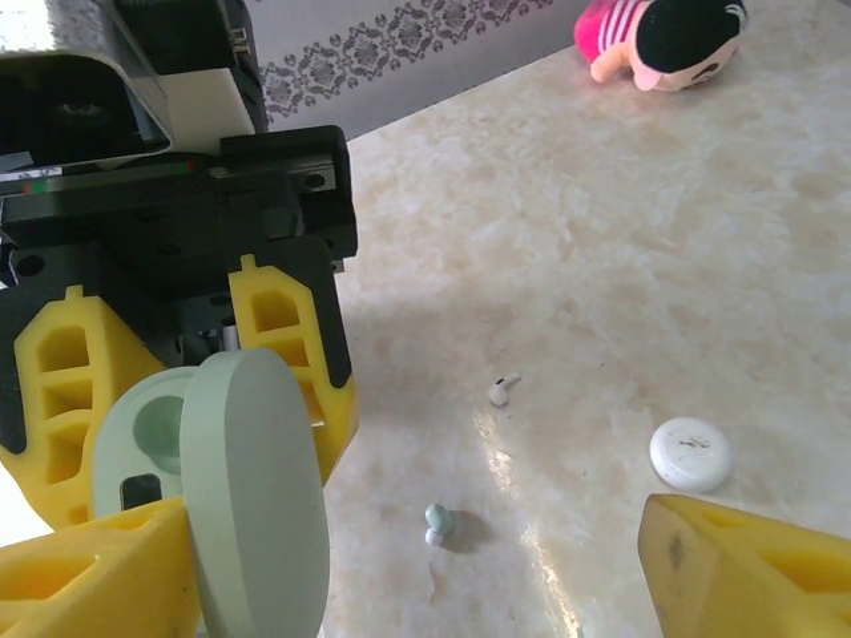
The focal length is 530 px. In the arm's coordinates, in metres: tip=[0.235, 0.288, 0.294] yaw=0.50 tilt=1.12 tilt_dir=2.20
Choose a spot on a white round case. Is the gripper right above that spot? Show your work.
White round case: at (690, 453)
Where the gripper would land: below the picture
Gap right in the picture ~ 0.109 m
Gap up in the picture ~ 0.108 m
Picture right, in the arm's axes = (cos(yaw), sin(yaw)) = (cos(0.50), sin(0.50)) = (0.878, 0.479)
Picture up, in the arm's axes = (-sin(yaw), cos(yaw)) = (-0.479, 0.878)
Move = gap right * picture right + gap up * picture up = 0.109 * (0.878, 0.479) + 0.108 * (-0.479, 0.878) = (0.044, 0.147) m
Target = tip + move = (0.235, 0.288) + (0.044, 0.147) = (0.279, 0.435) m
Distance to move = sqrt(0.044**2 + 0.147**2) = 0.153 m
Lined up (within 0.02 m)? 0.153 >= 0.02, so no
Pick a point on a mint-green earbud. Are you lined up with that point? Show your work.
Mint-green earbud: at (436, 523)
Where the gripper would land: below the picture
Gap right in the picture ~ -0.062 m
Gap up in the picture ~ 0.082 m
Picture right, in the arm's axes = (cos(yaw), sin(yaw)) = (cos(0.50), sin(0.50)) = (0.878, 0.479)
Picture up, in the arm's axes = (-sin(yaw), cos(yaw)) = (-0.479, 0.878)
Move = gap right * picture right + gap up * picture up = -0.062 * (0.878, 0.479) + 0.082 * (-0.479, 0.878) = (-0.094, 0.042) m
Target = tip + move = (0.235, 0.288) + (-0.094, 0.042) = (0.141, 0.330) m
Distance to move = sqrt((-0.094)**2 + 0.042**2) = 0.103 m
Lined up (within 0.02 m)? 0.103 >= 0.02, so no
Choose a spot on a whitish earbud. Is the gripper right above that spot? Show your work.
Whitish earbud: at (501, 388)
Where the gripper would land: below the picture
Gap right in the picture ~ -0.009 m
Gap up in the picture ~ 0.180 m
Picture right, in the arm's axes = (cos(yaw), sin(yaw)) = (cos(0.50), sin(0.50)) = (0.878, 0.479)
Picture up, in the arm's axes = (-sin(yaw), cos(yaw)) = (-0.479, 0.878)
Move = gap right * picture right + gap up * picture up = -0.009 * (0.878, 0.479) + 0.180 * (-0.479, 0.878) = (-0.094, 0.154) m
Target = tip + move = (0.235, 0.288) + (-0.094, 0.154) = (0.141, 0.442) m
Distance to move = sqrt((-0.094)**2 + 0.154**2) = 0.180 m
Lined up (within 0.02 m)? 0.180 >= 0.02, so no
